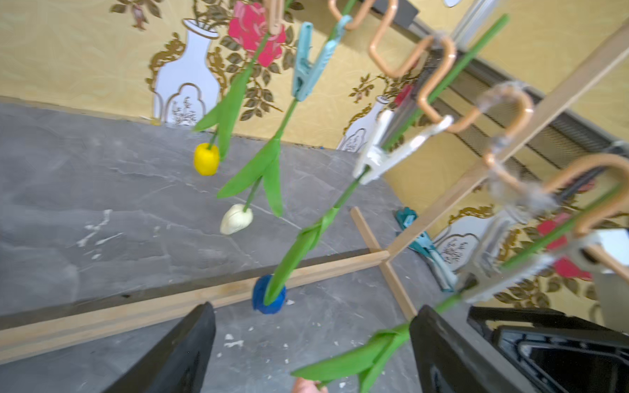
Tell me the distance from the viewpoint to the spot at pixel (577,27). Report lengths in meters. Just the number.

0.516

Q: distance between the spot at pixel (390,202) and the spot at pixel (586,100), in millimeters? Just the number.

469

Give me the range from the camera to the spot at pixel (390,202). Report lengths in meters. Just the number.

0.749

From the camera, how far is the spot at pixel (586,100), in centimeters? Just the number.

50.9

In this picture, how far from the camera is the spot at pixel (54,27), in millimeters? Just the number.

356

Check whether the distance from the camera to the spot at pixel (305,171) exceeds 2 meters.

No.

